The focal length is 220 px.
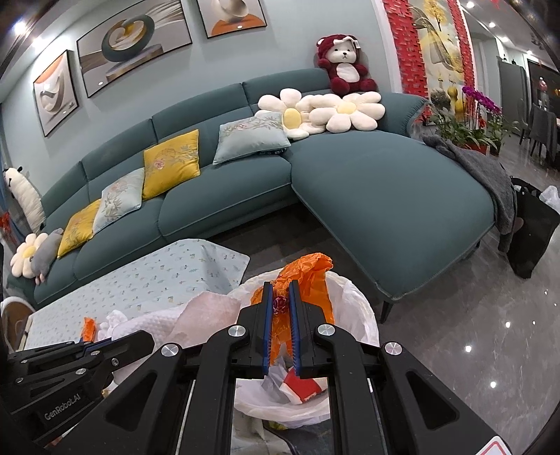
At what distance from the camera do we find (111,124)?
114.9 centimetres

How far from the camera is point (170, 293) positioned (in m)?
0.425

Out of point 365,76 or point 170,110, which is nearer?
point 170,110

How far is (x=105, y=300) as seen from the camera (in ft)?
1.486

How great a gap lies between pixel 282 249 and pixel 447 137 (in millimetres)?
1428

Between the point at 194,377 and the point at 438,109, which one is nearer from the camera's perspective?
the point at 194,377

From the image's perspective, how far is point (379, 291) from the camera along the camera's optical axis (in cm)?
48.5

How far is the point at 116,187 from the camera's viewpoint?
1.072m

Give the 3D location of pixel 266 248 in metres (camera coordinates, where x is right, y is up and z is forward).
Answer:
(-0.083, -0.071, 1.165)

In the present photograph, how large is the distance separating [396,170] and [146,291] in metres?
0.846

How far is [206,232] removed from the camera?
101.9 centimetres

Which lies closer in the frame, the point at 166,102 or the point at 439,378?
the point at 439,378

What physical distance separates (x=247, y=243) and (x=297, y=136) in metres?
0.712

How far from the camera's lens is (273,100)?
1.293m

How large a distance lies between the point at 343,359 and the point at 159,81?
73.90 inches

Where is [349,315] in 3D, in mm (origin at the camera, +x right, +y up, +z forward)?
(107, -127, 316)

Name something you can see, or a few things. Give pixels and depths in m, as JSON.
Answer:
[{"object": "white-lined bin", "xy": [364, 315], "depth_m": 0.270}, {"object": "crinkled orange bag", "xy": [312, 280], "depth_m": 0.129}]

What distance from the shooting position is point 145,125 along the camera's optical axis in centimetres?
120.4
